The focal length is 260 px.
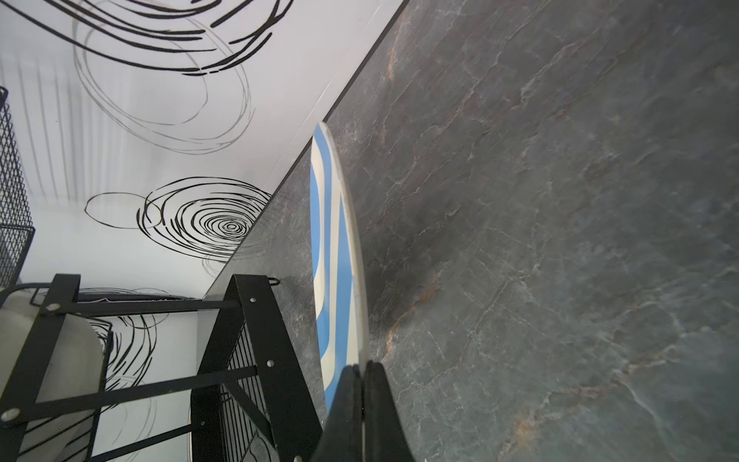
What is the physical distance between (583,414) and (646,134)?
143mm

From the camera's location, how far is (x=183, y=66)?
326 mm

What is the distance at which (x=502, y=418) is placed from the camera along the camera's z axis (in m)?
0.168

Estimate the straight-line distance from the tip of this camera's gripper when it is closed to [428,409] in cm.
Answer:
14.8

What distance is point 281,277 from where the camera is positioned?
0.427 meters

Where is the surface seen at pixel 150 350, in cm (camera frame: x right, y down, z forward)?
(-62.4, 32.9, 76.3)

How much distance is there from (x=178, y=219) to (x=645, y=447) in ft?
2.309

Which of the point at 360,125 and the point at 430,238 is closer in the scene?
the point at 430,238

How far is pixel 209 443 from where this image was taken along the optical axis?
465 mm

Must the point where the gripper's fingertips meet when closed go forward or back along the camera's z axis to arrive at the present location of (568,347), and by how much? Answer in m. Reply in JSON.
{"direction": "forward", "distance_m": 0.054}

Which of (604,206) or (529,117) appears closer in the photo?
(604,206)

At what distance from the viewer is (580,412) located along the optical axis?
5.57 inches

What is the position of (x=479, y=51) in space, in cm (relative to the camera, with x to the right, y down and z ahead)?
(9.6, -13.6, 21.0)

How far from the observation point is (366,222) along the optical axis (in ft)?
0.939

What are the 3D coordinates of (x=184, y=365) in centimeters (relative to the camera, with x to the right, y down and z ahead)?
(-54.6, 38.7, 79.3)

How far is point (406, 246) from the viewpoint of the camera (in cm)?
24.2

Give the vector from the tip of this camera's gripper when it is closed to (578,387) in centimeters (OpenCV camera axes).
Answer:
(12.0, 3.1, 4.8)

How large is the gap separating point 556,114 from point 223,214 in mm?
602

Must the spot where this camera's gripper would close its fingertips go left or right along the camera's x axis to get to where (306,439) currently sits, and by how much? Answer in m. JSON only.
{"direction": "left", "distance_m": 0.059}

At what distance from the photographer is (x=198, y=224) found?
1.936ft

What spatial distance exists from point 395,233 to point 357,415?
7.60 inches

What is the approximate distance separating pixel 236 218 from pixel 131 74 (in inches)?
12.47

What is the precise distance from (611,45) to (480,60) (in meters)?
0.081

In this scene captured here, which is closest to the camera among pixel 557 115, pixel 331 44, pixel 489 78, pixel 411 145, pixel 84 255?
pixel 557 115

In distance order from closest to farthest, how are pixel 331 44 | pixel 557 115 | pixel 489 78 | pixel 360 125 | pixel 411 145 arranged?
1. pixel 557 115
2. pixel 489 78
3. pixel 411 145
4. pixel 360 125
5. pixel 331 44

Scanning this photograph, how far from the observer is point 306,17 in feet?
1.016
